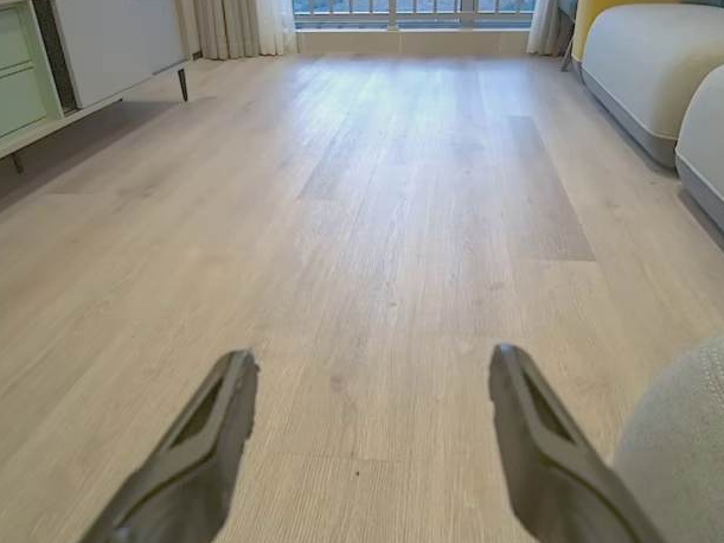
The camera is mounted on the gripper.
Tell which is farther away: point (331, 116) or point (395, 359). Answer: point (331, 116)
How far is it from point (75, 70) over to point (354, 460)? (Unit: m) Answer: 1.59
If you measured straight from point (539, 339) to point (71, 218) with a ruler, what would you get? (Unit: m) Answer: 1.23
